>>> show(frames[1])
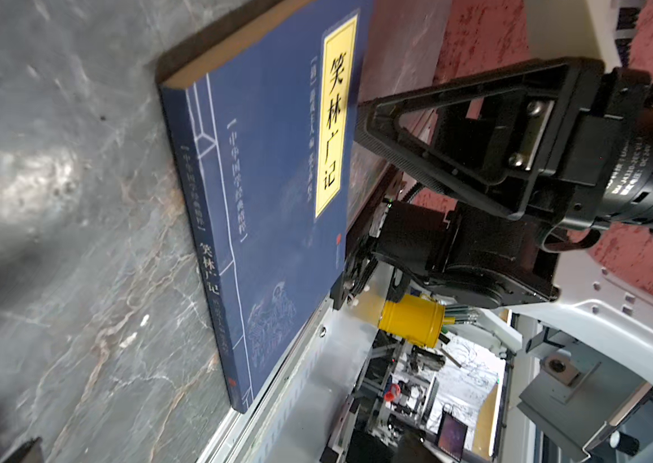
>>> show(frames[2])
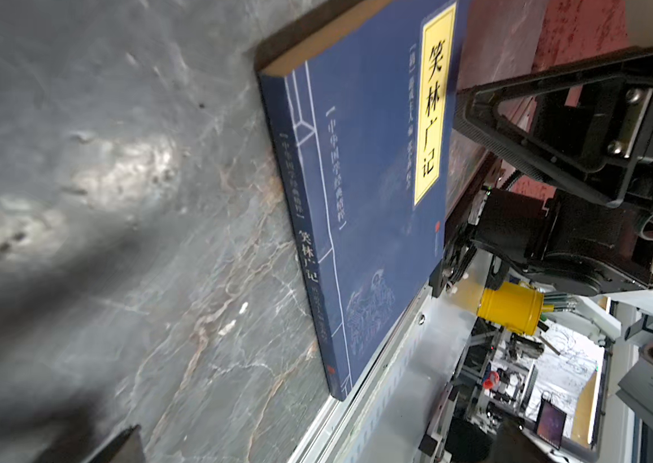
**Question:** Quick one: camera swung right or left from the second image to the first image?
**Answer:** right

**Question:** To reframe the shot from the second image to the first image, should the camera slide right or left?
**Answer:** right

